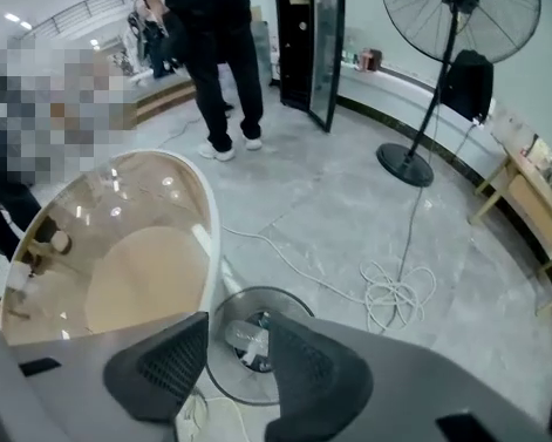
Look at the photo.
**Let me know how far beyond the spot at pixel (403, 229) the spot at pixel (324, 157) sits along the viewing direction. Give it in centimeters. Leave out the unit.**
28.4

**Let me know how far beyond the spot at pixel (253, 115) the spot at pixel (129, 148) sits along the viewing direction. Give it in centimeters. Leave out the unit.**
25.7

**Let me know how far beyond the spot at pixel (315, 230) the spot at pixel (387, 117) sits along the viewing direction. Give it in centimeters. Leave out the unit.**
56.5

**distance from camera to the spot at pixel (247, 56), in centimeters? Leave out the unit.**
72.9

